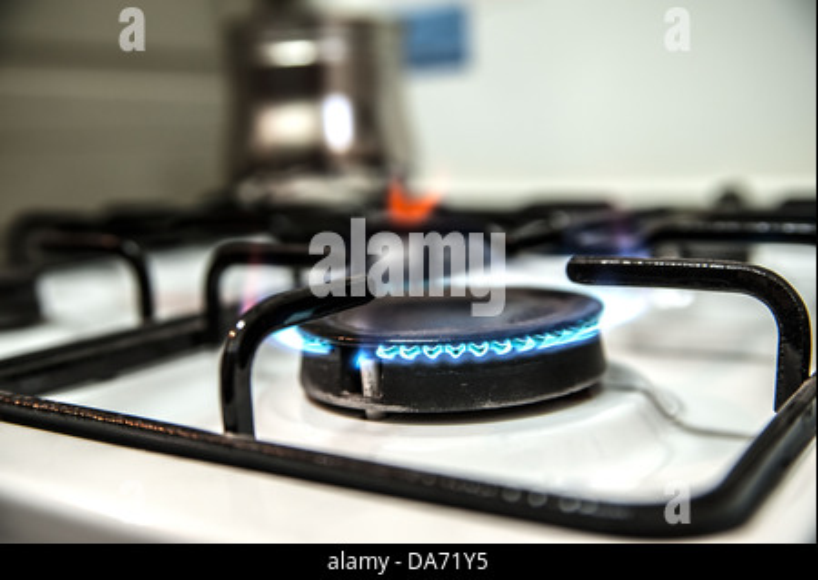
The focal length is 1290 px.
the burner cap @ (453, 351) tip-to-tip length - 75 millimetres
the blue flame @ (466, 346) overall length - 77 millimetres
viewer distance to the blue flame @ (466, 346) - 324 millimetres
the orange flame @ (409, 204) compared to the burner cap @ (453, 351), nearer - the burner cap
